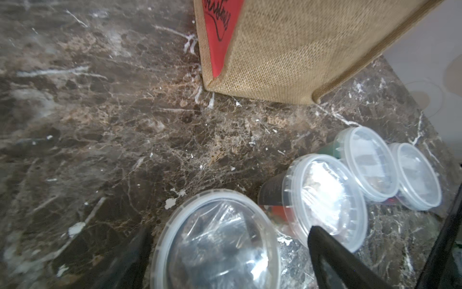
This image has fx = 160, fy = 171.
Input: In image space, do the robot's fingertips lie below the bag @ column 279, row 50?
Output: Yes.
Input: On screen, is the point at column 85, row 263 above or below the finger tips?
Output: In the camera image, the point at column 85, row 263 is below the finger tips.
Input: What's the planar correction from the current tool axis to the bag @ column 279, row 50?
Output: Go 47 mm right and 93 mm up.
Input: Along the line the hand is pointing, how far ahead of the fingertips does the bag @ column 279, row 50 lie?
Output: The bag @ column 279, row 50: 108 mm.
